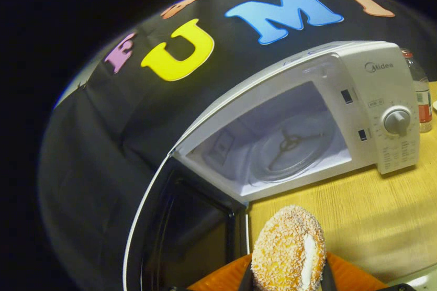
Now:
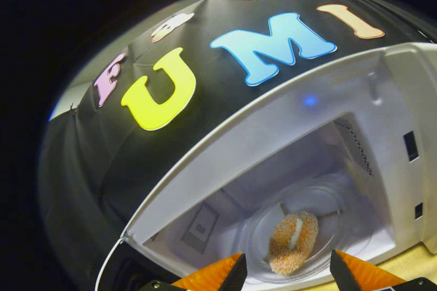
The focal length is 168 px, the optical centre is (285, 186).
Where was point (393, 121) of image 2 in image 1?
[334, 85]
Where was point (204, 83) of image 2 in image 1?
[221, 43]
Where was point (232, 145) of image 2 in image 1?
[257, 93]
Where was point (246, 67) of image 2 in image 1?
[258, 31]
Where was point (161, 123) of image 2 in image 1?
[184, 74]
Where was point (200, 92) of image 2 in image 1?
[218, 50]
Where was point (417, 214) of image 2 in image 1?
[361, 138]
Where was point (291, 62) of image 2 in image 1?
[300, 27]
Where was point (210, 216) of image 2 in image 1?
[229, 139]
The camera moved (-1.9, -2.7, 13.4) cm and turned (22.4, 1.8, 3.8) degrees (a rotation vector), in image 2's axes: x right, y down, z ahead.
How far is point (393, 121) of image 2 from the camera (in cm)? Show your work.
In image 1: (334, 85)
Lens distortion: too large to triangulate
Depth ≈ 8.3 cm
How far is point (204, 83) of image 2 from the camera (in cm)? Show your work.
In image 1: (221, 43)
Lens distortion: too large to triangulate
Depth ≈ 36.8 cm
